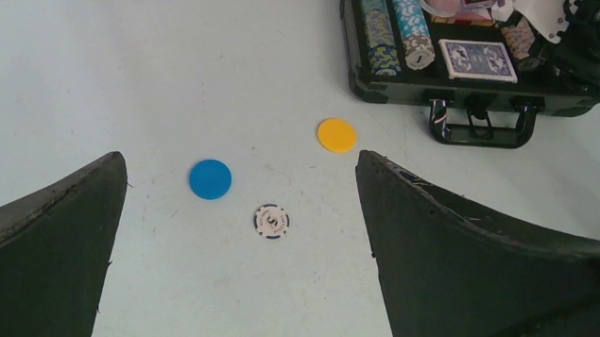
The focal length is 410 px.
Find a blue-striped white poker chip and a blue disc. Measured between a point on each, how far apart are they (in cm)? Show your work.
Blue-striped white poker chip: at (271, 219), depth ≈ 45.9 cm
Blue disc: at (211, 176), depth ≈ 48.5 cm
Gap across the image ≈ 8.4 cm
Depth gap = 48.5 − 45.9 = 2.6 cm
Straight-line distance = √(gap across the image² + depth gap²) = √(8.4² + 2.6²) = 8.8 cm
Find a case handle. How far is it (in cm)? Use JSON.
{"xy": [453, 134], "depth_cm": 52.0}
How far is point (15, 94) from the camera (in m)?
0.53
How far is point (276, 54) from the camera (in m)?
0.60
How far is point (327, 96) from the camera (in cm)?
56.5
